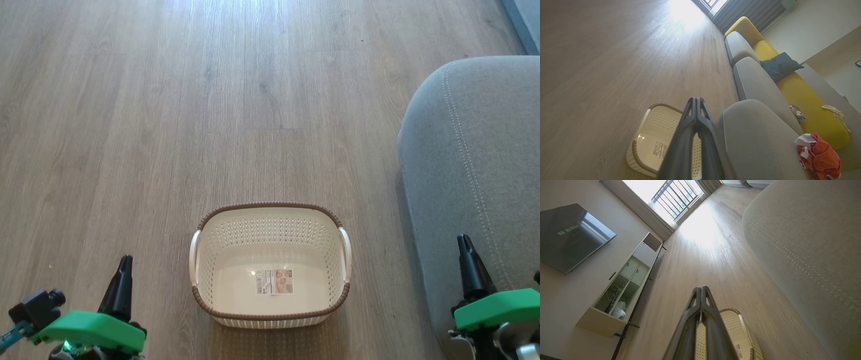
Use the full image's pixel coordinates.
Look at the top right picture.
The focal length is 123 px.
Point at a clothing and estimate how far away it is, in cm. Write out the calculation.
Position in the image: (819, 157)
Edges: (803, 168), (831, 147)
Span in pixels = sqrt((831 - 803)^2 + (168 - 147)^2) = 35 px
True span: about 14.2 cm
Depth = focal length * true span / span in pixels = 123 * 14.2 / 35 = 49.9 cm
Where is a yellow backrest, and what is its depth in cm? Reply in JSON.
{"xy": [803, 100], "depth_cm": 130.8}
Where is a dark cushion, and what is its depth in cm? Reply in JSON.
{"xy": [779, 66], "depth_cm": 164.4}
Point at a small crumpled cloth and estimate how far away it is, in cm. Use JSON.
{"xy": [796, 112], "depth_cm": 114.1}
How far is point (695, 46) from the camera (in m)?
1.409
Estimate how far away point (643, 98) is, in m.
0.591
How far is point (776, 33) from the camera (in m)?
2.626
